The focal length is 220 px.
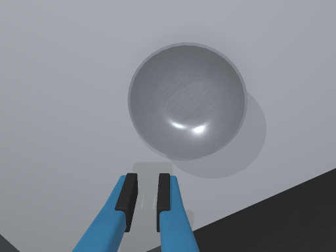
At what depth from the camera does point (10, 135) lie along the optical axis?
361 mm

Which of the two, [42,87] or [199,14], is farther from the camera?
[42,87]

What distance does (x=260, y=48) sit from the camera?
26.1 centimetres

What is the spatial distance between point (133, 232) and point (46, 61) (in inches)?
12.51

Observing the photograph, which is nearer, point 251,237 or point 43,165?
point 43,165

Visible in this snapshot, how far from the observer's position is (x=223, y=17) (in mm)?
255

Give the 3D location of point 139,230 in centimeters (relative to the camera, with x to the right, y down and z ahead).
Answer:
(-5.2, 18.9, 39.5)

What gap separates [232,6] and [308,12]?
8.3 cm

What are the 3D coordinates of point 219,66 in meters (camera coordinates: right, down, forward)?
(0.060, -0.069, 0.252)

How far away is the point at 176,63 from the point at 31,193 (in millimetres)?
357

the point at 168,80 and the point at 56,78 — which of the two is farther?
the point at 56,78

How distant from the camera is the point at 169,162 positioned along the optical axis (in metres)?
0.335

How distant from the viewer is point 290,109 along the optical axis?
0.281 m

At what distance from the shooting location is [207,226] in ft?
2.724

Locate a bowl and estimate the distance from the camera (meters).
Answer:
[187, 100], 0.292 meters

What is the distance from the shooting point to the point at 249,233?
0.685 meters

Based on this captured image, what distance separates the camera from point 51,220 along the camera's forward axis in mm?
420

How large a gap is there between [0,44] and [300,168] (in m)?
0.458
